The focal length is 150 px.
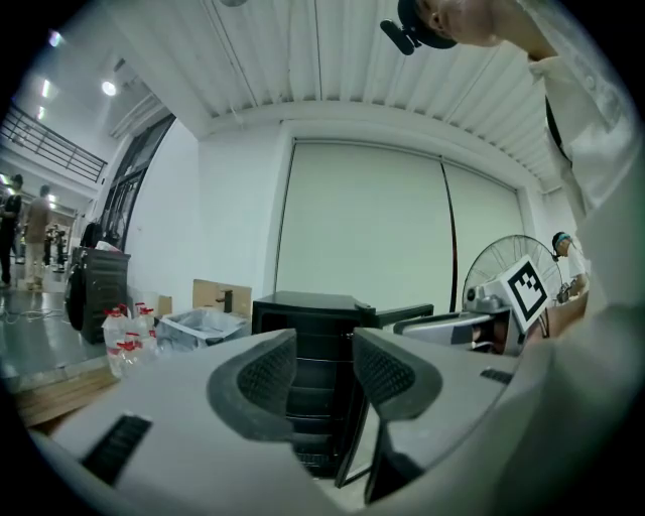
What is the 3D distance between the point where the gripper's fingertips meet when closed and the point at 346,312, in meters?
0.37

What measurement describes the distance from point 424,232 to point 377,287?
71.3 cm

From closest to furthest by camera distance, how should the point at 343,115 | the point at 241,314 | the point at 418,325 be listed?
the point at 418,325
the point at 241,314
the point at 343,115

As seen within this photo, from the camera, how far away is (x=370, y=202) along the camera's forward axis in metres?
1.34

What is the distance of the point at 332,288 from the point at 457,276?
127.0 cm

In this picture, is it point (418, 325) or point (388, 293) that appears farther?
point (388, 293)

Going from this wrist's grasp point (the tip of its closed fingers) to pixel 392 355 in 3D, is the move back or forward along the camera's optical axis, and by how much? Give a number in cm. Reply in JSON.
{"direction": "back", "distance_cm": 5.1}

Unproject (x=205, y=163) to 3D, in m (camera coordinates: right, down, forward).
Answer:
(-1.300, -1.001, 1.273)

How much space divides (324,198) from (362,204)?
0.36m

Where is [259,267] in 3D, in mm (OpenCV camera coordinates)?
(-482, 98, 1096)

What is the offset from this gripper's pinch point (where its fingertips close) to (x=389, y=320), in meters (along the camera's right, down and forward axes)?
(0.191, 0.147, 0.306)

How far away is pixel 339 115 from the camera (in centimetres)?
122.7

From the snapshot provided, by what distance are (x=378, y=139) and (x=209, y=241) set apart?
198.7 cm

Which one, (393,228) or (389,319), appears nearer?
(389,319)

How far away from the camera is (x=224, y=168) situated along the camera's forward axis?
1250 mm

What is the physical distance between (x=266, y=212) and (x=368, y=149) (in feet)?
4.15

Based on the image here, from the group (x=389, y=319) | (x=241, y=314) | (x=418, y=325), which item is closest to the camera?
(x=418, y=325)

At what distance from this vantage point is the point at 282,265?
1308mm

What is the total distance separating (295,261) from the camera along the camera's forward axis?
1306 mm

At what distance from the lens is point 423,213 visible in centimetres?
131.6

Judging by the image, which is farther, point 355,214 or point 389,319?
point 355,214

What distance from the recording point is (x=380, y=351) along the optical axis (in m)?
0.07

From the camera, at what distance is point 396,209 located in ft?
4.35

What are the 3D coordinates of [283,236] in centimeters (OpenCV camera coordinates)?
(-35.8, -16.5, 134.0)

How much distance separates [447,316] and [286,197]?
58.07 inches

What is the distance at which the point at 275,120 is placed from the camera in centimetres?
129.5

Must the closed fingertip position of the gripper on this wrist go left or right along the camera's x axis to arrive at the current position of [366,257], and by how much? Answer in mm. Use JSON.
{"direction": "right", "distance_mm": 362}
